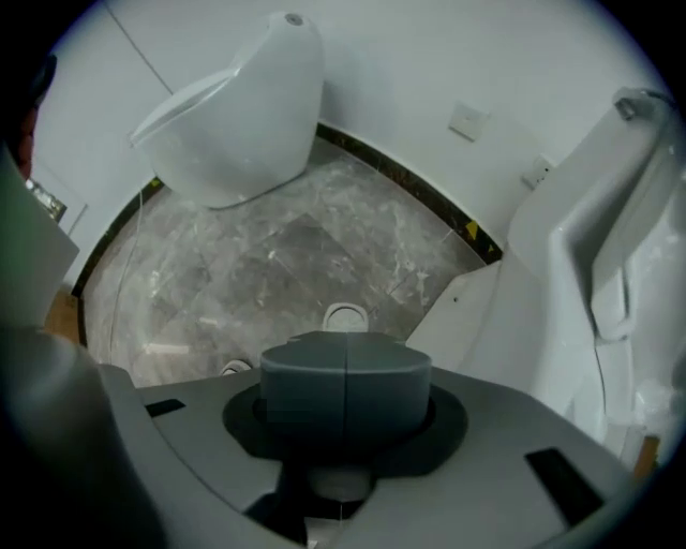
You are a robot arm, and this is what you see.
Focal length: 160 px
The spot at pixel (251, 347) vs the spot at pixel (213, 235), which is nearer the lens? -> spot at pixel (251, 347)
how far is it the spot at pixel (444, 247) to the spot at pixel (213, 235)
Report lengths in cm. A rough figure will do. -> 83
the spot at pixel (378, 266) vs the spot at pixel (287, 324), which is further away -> spot at pixel (378, 266)
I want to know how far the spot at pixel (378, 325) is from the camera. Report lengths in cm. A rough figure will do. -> 42
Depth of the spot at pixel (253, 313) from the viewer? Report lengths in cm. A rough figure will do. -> 41
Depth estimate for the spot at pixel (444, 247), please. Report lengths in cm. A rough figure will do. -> 51
